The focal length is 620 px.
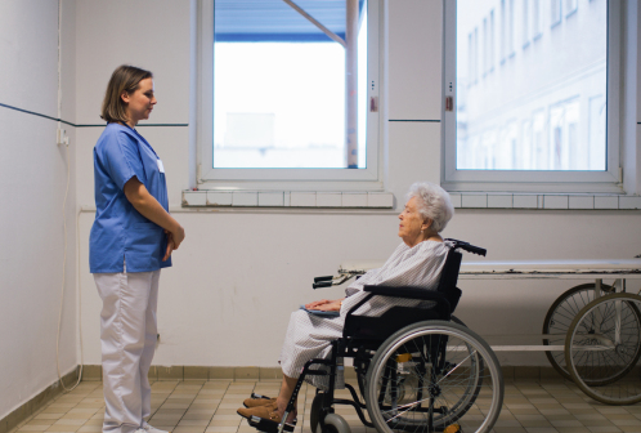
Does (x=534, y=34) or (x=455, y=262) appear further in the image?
(x=534, y=34)

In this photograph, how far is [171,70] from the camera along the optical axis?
3.51 meters

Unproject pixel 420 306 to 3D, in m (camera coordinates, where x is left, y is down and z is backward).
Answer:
(-0.38, 0.34, -2.36)

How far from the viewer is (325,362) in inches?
91.8

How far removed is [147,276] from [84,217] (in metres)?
1.23

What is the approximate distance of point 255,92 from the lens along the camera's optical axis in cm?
375

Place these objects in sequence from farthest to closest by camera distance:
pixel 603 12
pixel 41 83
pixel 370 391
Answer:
pixel 603 12 → pixel 41 83 → pixel 370 391

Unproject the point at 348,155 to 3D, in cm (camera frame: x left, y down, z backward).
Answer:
(-17, -36, -373)

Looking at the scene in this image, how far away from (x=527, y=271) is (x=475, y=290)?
0.71m

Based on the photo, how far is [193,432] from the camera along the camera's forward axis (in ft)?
8.77

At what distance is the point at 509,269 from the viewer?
9.30 feet

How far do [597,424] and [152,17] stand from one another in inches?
121

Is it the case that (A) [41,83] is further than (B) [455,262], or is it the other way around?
(A) [41,83]

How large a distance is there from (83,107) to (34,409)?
1612 millimetres

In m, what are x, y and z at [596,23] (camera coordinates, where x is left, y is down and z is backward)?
(-1.63, -1.14, -3.69)

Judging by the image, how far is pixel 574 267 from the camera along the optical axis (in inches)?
113

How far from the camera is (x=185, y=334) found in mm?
3519

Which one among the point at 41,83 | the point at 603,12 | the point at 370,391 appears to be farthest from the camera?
the point at 603,12

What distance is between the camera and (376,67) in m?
3.69

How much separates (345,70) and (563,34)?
1.30 metres

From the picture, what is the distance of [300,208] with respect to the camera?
352 centimetres

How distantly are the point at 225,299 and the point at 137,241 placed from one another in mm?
1165

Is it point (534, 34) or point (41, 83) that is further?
point (534, 34)
